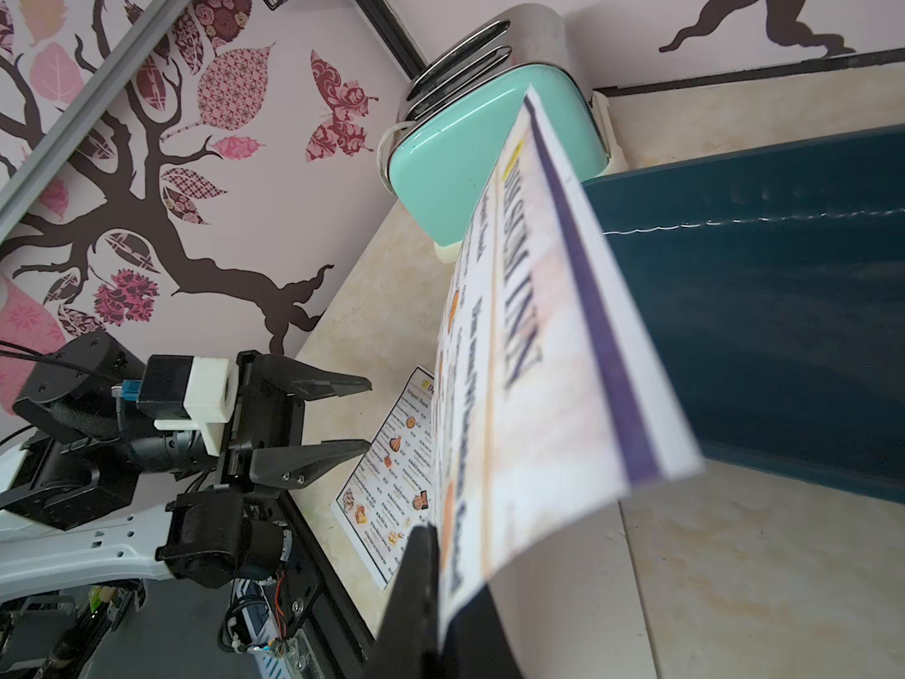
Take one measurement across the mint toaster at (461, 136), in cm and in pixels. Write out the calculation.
True span: about 24.9 cm
Edge pixels: (382, 175), (580, 78)
Apparent span = sqrt((580 - 382)^2 + (175 - 78)^2) = 220 px
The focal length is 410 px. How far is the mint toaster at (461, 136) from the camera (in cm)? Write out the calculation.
Distance = focal length * true span / apparent span = 410 * 24.9 / 220 = 46.4 cm
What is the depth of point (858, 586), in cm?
25.4
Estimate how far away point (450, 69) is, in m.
0.505
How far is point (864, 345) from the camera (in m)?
0.304
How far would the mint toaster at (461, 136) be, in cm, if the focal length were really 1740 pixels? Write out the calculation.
Distance = focal length * true span / apparent span = 1740 * 24.9 / 220 = 196.9 cm
